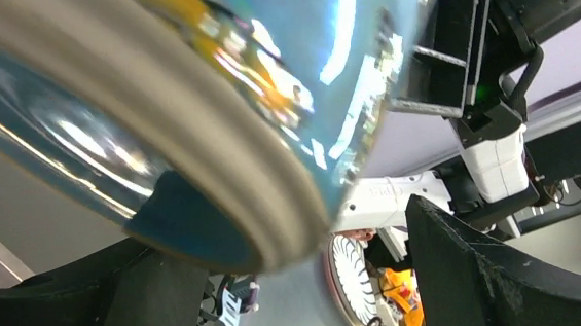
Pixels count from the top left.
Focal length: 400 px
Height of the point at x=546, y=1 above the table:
38.8 centimeters
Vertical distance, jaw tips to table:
24.5 centimeters
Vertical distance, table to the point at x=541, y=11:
38.5 centimeters
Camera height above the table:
29.4 centimeters
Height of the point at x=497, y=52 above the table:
36.3 centimeters
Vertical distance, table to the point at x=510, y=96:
36.2 centimeters
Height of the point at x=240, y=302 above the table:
0.0 centimeters
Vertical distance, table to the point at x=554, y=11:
39.1 centimeters
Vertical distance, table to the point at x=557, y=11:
39.2 centimeters
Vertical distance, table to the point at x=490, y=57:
35.8 centimeters
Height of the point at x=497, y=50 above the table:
36.4 centimeters
